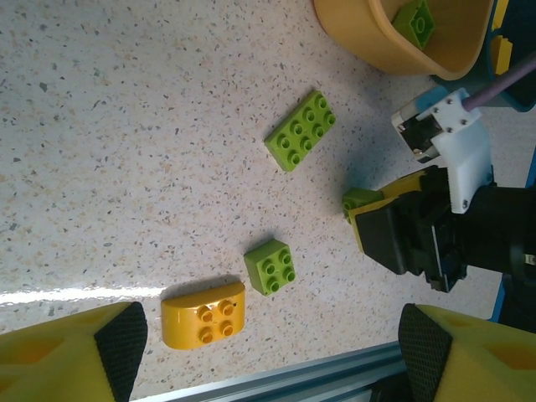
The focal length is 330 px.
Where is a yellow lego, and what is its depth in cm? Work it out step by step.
Pixel: (199, 318)
Endpoints: (162, 328), (245, 308)
Size in pixels = √((245 - 162)² + (328 - 308)²) = 85 px
True size ≈ 5.9 cm
Depth = focal length × true size / size in pixels = 330 × 5.9 / 85 = 22.9 cm
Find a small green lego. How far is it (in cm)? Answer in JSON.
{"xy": [414, 21], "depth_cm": 29.4}
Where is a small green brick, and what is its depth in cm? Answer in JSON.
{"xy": [296, 136], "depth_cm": 25.1}
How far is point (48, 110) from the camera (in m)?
0.169
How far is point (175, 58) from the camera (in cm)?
20.1
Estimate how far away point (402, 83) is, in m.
0.334
